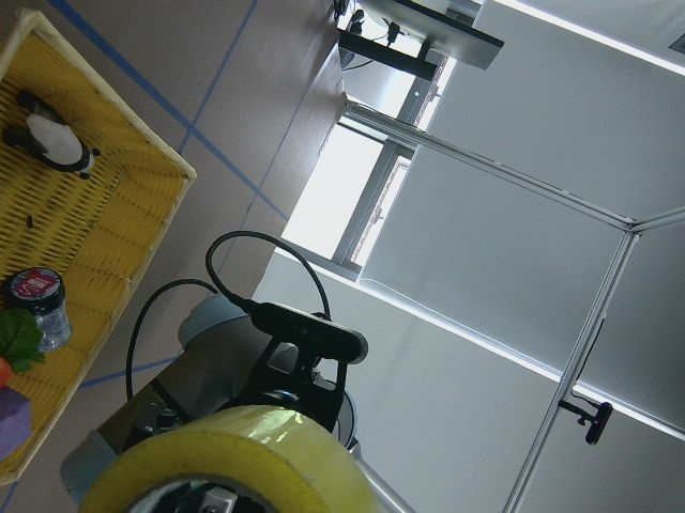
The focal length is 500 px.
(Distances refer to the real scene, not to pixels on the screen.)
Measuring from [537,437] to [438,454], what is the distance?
107.7 centimetres

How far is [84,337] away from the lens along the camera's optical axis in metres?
0.543

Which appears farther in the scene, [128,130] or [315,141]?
[315,141]

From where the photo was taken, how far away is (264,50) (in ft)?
2.625

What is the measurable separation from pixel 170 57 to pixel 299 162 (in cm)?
72.8

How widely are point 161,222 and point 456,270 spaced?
2.027 metres

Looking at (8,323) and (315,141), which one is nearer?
(8,323)

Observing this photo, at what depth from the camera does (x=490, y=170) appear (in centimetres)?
140.9

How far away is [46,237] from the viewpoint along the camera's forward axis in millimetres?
490

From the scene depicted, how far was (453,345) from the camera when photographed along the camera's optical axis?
92.92 inches

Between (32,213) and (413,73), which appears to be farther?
(413,73)

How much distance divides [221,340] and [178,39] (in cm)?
35.1

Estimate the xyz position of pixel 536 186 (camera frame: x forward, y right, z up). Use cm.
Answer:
(140.1, 54.8, 20.3)

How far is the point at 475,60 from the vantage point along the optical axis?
3.666 ft

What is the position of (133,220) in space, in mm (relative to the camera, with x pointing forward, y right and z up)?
(559, -235, 43)

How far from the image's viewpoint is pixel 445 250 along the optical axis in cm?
245.3

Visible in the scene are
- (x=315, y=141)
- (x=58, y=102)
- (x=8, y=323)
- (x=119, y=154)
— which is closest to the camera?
(x=58, y=102)

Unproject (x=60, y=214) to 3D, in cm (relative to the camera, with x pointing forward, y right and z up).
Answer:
(49.2, -28.0, 4.4)

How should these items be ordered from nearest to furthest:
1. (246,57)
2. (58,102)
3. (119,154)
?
(58,102), (119,154), (246,57)

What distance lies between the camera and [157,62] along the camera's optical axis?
552 millimetres

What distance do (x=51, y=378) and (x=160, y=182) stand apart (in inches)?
9.52

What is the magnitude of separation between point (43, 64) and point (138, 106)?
0.202 metres

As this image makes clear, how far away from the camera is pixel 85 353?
543mm
